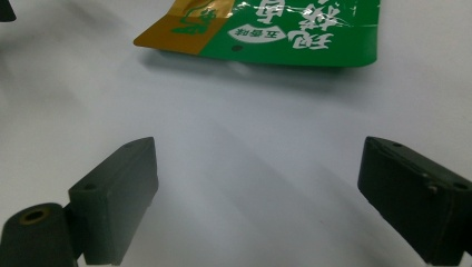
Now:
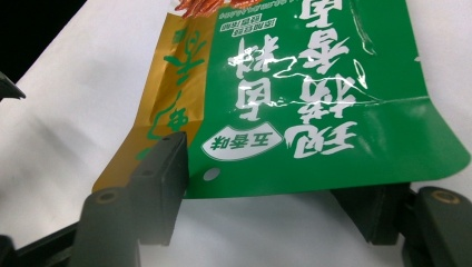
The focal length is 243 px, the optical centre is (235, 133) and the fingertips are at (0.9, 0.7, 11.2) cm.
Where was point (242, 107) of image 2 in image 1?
[260, 15]
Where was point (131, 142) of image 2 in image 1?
[165, 23]
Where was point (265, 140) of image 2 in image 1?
[274, 35]
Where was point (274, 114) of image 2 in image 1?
[282, 21]
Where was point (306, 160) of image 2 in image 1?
[300, 50]
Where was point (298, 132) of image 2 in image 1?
[296, 34]
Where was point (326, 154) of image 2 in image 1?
[312, 48]
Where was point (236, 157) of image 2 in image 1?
[253, 41]
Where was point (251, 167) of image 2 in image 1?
[263, 48]
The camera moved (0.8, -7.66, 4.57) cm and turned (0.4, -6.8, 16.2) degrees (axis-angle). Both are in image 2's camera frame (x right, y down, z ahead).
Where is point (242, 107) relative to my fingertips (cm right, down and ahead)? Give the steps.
Same point in image 1: (260, 15)
Lens distortion: small
Without the rotation = (260, 15) rotated by (-0.4, 6.8, -16.2) degrees = (255, 9)
Shift in y = 9 − 107 = -98 px
Pixels from centre = 9 − 133 = -124 px
Depth = (focal length × move down − pixels from centre × move ahead) / shift = (243 × (-7.66) − (-124) × 4.57) / (-98) = (-1861.38 − (-566.68)) / (-98) = -1294.7 / (-98) = 13.2 cm
Right of the camera = (x − centre x) × depth / focal length = (242 − 235) × 13.2 / 243 = 0.4 cm
Down from the camera = (y − centre y) × depth / focal length = (107 − 133) × 13.2 / 243 = -1.4 cm
Offset = (right, down, depth) − fingertips = (0.4, -1.4, 13.2) − (0.9, 0.7, 11.2) = (-0.5, -2.1, 2.0) cm
Would closing now pinch that exact spot? no
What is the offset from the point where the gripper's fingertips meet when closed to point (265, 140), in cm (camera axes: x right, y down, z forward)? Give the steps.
Same point in image 1: (274, 35)
Lens distortion: small
Without the rotation = (274, 35) rotated by (-0.4, 6.8, -16.2) degrees = (274, 24)
Shift in y = 24 − 140 = -116 px
Pixels from centre = 24 − 133 = -109 px
Depth = (focal length × move down − pixels from centre × move ahead) / shift = (243 × (-7.66) − (-109) × 4.57) / (-116) = (-1861.38 − (-498.13)) / (-116) = -1363.25 / (-116) = 11.8 cm
Right of the camera = (x − centre x) × depth / focal length = (265 − 235) × 11.8 / 243 = 1.5 cm
Down from the camera = (y − centre y) × depth / focal length = (140 − 133) × 11.8 / 243 = 0.3 cm
Offset = (right, down, depth) − fingertips = (1.5, 0.3, 11.8) − (0.9, 0.7, 11.2) = (0.6, -0.4, 0.6) cm
Would closing now pinch that exact spot? maybe
